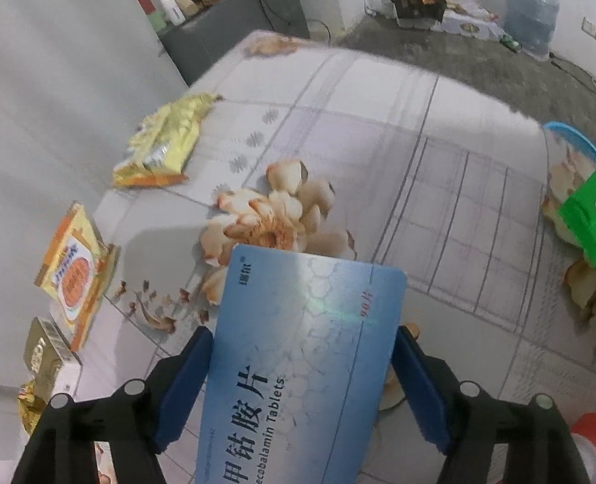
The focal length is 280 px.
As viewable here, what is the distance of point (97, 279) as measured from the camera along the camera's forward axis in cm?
17.9

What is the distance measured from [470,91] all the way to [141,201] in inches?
11.43

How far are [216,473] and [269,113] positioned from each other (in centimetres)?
23.8

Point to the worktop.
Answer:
(390, 144)

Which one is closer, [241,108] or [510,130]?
[510,130]

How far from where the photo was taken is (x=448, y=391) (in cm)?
6.8

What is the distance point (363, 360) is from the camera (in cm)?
8.9

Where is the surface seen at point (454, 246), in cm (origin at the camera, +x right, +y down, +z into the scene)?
(8.7, 0.1, 14.2)

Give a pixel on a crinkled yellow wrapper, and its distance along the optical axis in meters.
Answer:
[160,153], 0.191 meters

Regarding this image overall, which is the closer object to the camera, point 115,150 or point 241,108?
point 241,108

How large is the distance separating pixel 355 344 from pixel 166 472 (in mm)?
166

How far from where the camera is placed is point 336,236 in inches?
6.36

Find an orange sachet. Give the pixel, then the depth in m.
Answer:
(74, 273), 0.185 m

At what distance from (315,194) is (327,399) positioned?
121mm

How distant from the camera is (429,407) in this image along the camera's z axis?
2.70 inches

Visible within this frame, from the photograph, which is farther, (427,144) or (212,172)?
(212,172)

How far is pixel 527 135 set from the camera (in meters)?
0.152

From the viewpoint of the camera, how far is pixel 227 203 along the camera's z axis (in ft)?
0.622

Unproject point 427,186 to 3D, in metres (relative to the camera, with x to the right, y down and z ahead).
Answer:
(0.079, -0.034, 0.159)

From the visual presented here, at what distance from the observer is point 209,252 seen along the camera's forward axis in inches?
7.04
